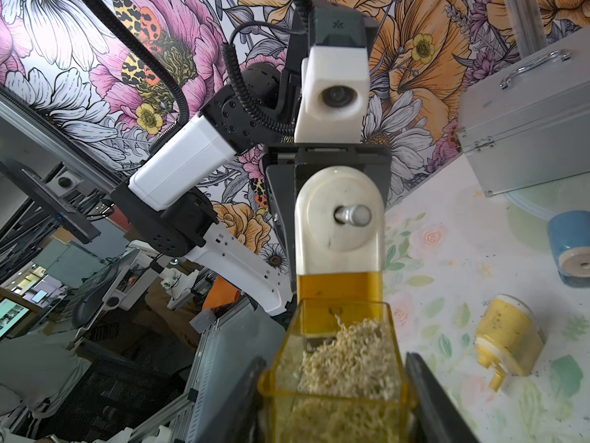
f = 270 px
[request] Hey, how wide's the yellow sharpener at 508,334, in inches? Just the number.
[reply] 3.0
